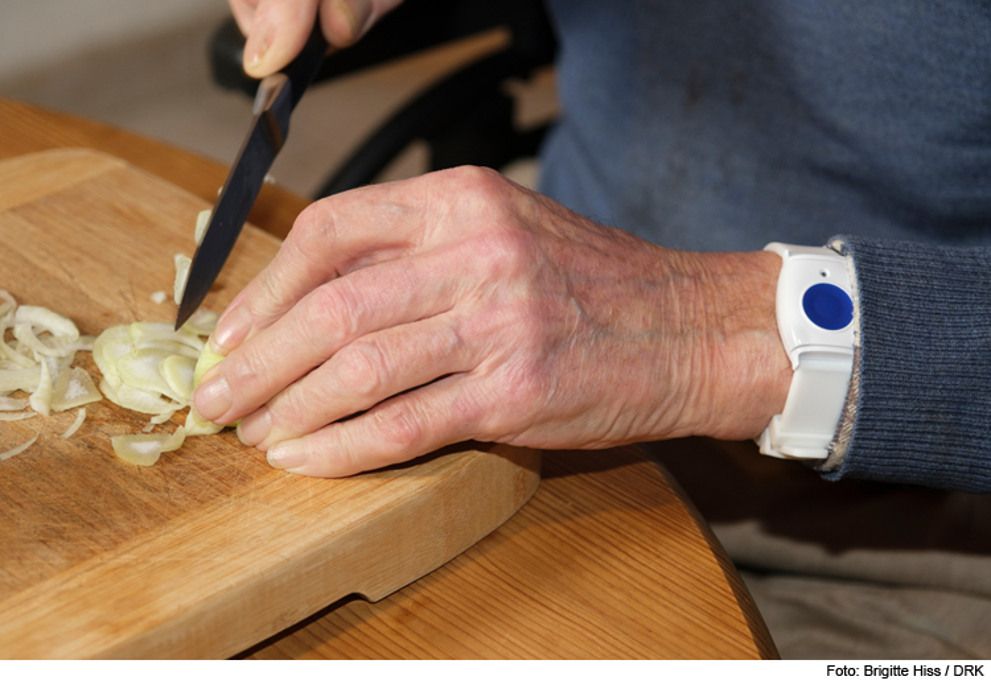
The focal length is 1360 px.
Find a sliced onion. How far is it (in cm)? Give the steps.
Position in the image: (147, 446)
Edge pixels: (114, 452), (184, 440)
Apparent size = sqrt((184 - 114)^2 + (452 - 440)^2) = 71 px
Physical size: about 2.5 cm
Depth = focal length * physical size / apparent size = 1360 * 2.5 / 71 = 47.9 cm
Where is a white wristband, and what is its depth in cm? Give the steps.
Position in the image: (811, 351)
Edge pixels: (806, 457), (817, 248)
Apparent size = sqrt((817 - 806)^2 + (457 - 248)^2) = 209 px
Physical size: about 7.6 cm
Depth = focal length * physical size / apparent size = 1360 * 7.6 / 209 = 49.5 cm
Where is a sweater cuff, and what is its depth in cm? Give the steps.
Position in the image: (855, 378)
Edge pixels: (839, 470), (842, 240)
Apparent size = sqrt((842 - 839)^2 + (470 - 240)^2) = 230 px
Physical size: about 8.3 cm
Depth = focal length * physical size / apparent size = 1360 * 8.3 / 230 = 49.1 cm
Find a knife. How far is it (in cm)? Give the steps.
Position in the image: (250, 170)
Edge pixels: (176, 329), (319, 25)
Apparent size = sqrt((319 - 176)^2 + (329 - 25)^2) = 336 px
Physical size: about 13.3 cm
Depth = focal length * physical size / apparent size = 1360 * 13.3 / 336 = 53.8 cm
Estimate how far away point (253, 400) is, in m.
0.475
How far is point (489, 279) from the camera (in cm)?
46.5
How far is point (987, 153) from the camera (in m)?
0.605
